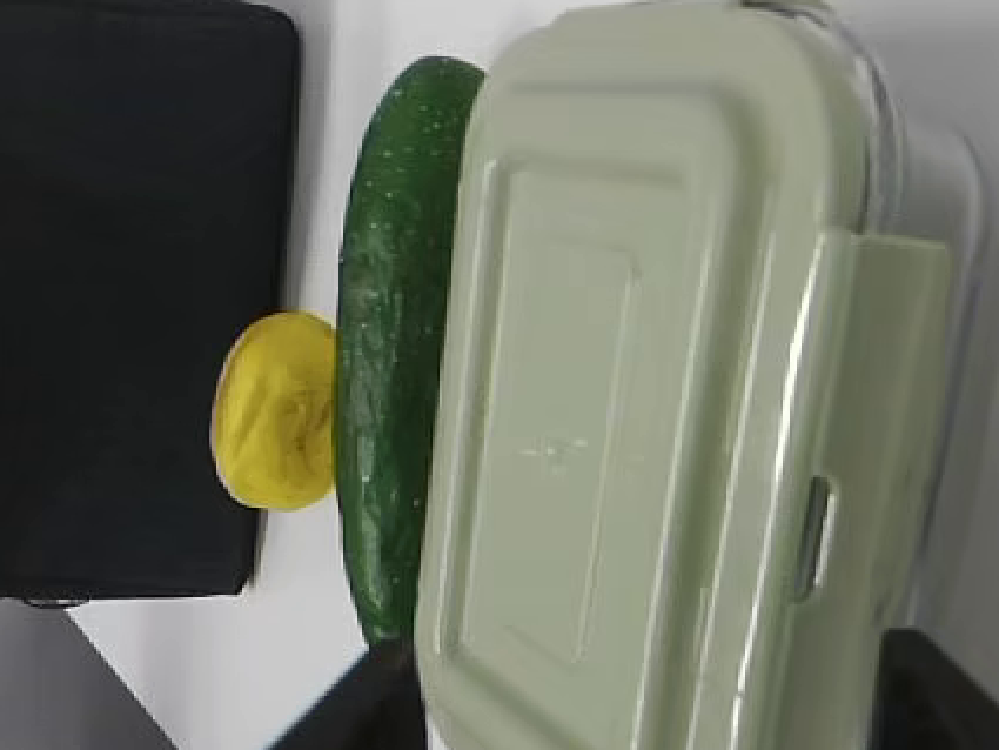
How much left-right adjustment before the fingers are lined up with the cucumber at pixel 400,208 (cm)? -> Left by 5.7cm
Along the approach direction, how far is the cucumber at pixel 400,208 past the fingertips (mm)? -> Around 201mm
